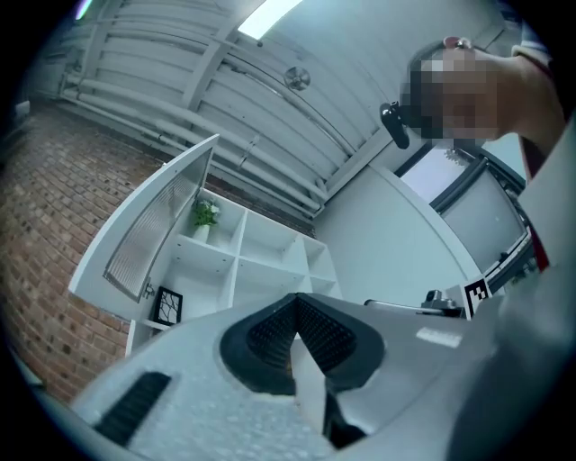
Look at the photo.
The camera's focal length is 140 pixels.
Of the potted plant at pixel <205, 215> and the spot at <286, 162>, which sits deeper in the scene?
The spot at <286, 162>.

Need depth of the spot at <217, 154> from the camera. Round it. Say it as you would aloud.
One hundred two centimetres.

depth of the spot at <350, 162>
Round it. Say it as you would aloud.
One hundred forty-nine centimetres.

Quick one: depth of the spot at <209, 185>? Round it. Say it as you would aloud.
One hundred nine centimetres.

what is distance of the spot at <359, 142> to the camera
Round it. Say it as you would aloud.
One hundred thirty-eight centimetres.

